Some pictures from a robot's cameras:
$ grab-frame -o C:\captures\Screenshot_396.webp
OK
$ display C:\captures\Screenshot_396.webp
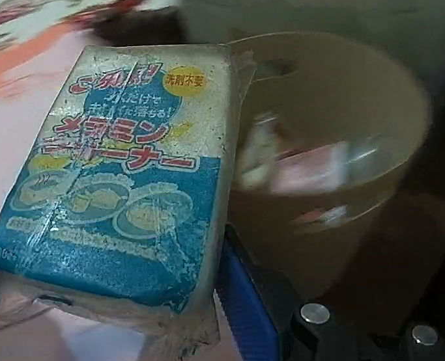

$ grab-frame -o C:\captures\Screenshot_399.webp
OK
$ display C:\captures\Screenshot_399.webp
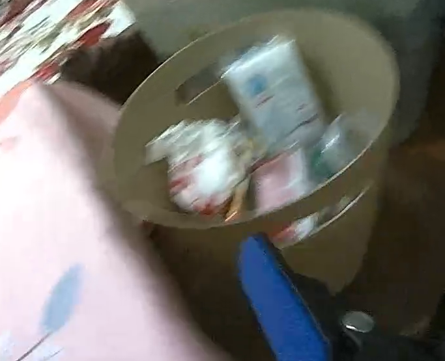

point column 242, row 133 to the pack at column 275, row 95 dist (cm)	4
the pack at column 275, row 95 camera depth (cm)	33
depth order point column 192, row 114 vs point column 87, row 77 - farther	point column 87, row 77
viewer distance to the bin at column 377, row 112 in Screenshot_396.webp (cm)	35
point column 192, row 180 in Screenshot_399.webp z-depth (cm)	33
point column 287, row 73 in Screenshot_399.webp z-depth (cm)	33
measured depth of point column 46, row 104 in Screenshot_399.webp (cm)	39
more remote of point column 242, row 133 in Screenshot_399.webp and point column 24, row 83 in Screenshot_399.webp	point column 24, row 83 in Screenshot_399.webp
